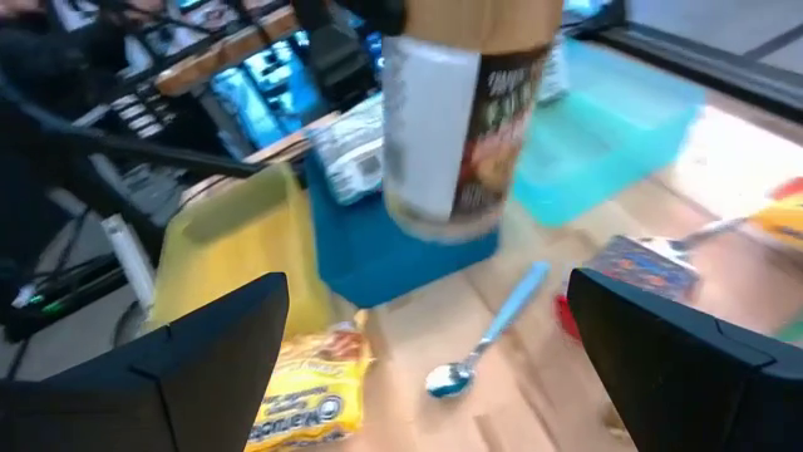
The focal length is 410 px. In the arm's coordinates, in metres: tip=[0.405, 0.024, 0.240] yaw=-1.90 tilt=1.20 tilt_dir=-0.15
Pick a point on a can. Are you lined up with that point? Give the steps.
Can: at (471, 113)
Spot straight below the gripper: below the image
Error right in the image: about 0.020 m
Error up in the image: about 0.055 m
Image right, in the arm's axes = (cos(yaw), sin(yaw)) = (cos(-1.90), sin(-1.90)) = (-0.323, -0.946)
Image up, in the arm's axes = (-sin(yaw), cos(yaw)) = (0.946, -0.323)
Move = error right * image right + error up * image up = 0.020 * (-0.323, -0.946) + 0.055 * (0.946, -0.323) = (0.046, -0.037) m
Target = tip + move = (0.405, 0.024) + (0.046, -0.037) = (0.451, -0.013) m
Length of the move = sqrt(0.046^2 + (-0.037)^2) = 0.059 m
Lined up (within 0.02 m)? 0.059 >= 0.02, so no
